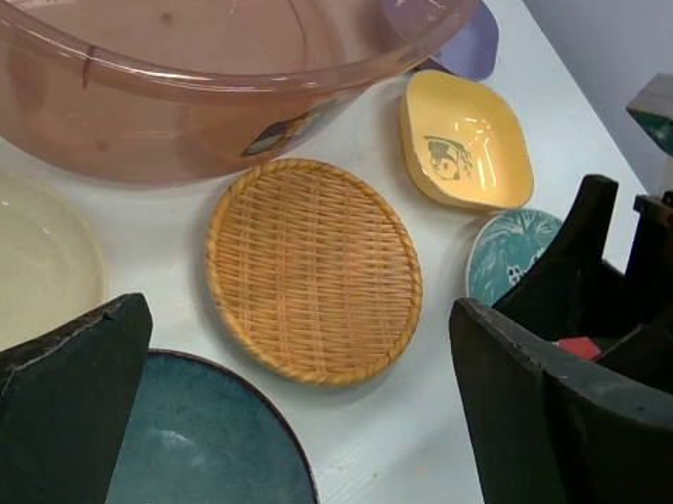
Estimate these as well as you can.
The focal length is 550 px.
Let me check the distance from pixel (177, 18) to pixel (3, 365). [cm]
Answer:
43.4
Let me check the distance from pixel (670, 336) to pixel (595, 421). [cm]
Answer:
19.9
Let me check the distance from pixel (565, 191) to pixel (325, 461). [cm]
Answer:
42.1
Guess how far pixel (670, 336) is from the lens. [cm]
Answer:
23.9
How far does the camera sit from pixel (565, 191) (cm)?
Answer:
62.9
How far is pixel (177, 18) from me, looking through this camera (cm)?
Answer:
45.9
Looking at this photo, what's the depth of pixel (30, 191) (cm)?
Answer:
34.5
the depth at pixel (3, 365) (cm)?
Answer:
9.2
